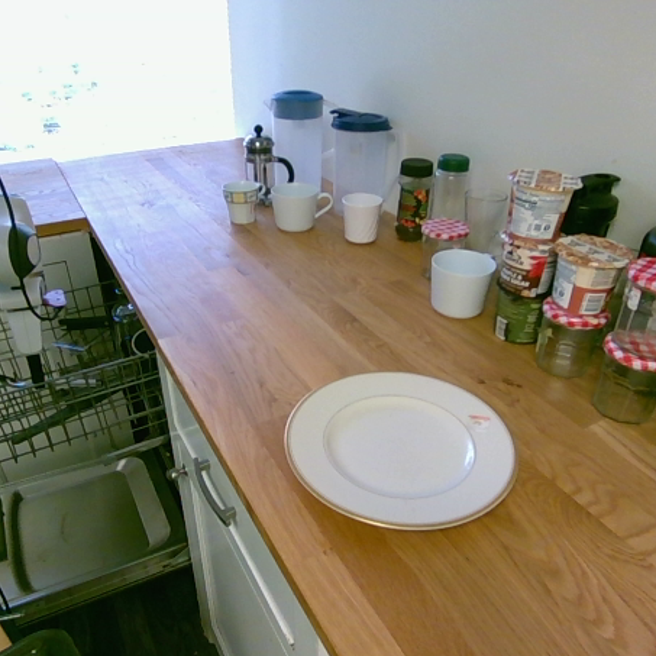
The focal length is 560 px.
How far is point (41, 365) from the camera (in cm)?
103.7
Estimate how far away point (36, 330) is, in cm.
93.3
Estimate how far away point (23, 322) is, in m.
0.923
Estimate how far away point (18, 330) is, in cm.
92.1
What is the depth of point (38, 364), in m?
1.033
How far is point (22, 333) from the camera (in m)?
0.925
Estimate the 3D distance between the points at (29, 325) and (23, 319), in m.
0.013
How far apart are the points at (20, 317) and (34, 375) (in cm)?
16.1
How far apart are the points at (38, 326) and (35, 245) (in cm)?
13.4
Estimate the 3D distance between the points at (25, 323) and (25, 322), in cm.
0.2
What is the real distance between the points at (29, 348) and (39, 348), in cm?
1.6
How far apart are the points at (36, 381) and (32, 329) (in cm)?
16.0
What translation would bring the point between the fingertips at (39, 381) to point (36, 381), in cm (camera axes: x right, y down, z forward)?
0.0, -0.1, -1.1
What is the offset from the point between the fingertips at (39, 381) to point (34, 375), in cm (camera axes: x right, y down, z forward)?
-0.1, -1.2, -1.9
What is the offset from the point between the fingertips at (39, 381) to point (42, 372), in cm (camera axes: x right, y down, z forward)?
1.3, -1.7, -1.5
